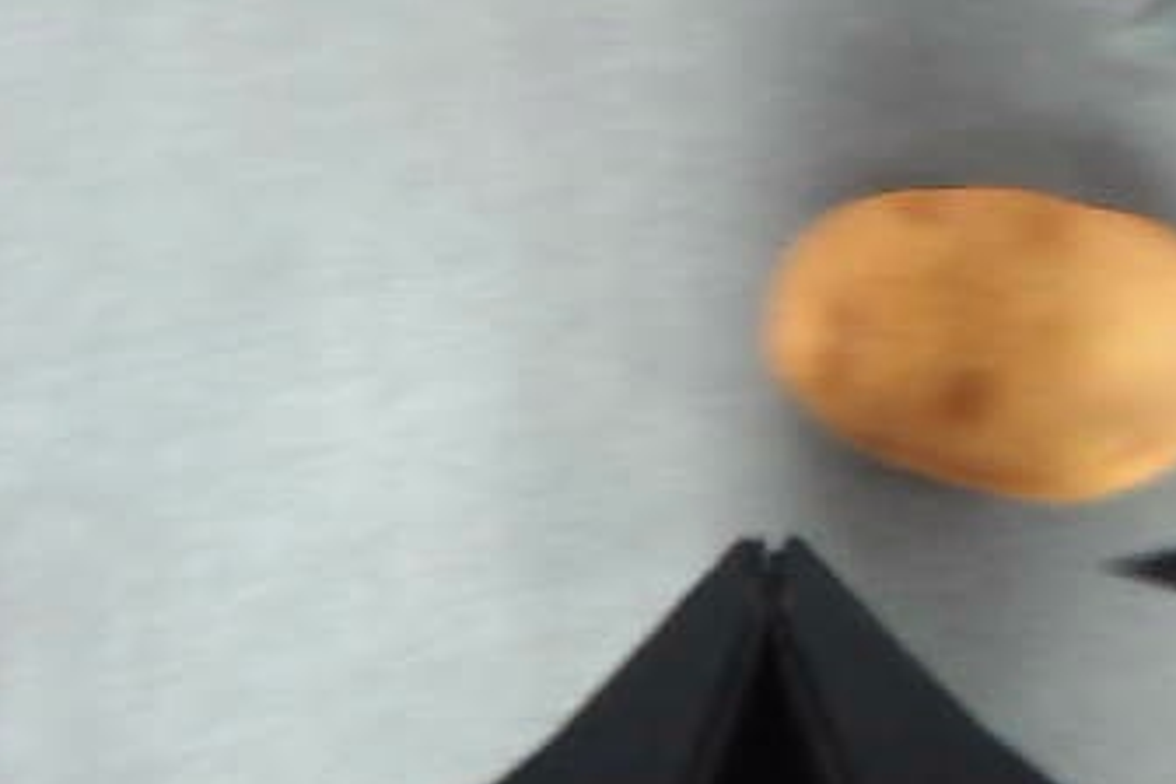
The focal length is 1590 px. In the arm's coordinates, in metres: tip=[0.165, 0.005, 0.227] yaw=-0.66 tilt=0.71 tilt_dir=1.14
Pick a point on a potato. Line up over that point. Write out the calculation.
Potato: at (1009, 341)
Spot straight below the gripper: (979, 755)
Gap right in the picture: about 0.013 m
Gap up in the picture: about 0.073 m
Picture right, in the arm's axes = (cos(yaw), sin(yaw)) = (cos(-0.66), sin(-0.66)) = (0.790, -0.613)
Picture up, in the arm's axes = (-sin(yaw), cos(yaw)) = (0.613, 0.790)
Move = gap right * picture right + gap up * picture up = 0.013 * (0.790, -0.613) + 0.073 * (0.613, 0.790) = (0.055, 0.050) m
Goal = tip + move = (0.165, 0.005) + (0.055, 0.050) = (0.220, 0.055) m
Length of the move = sqrt(0.055^2 + 0.050^2) = 0.074 m
Lined up already (within 0.02 m)? 0.074 >= 0.02, so no
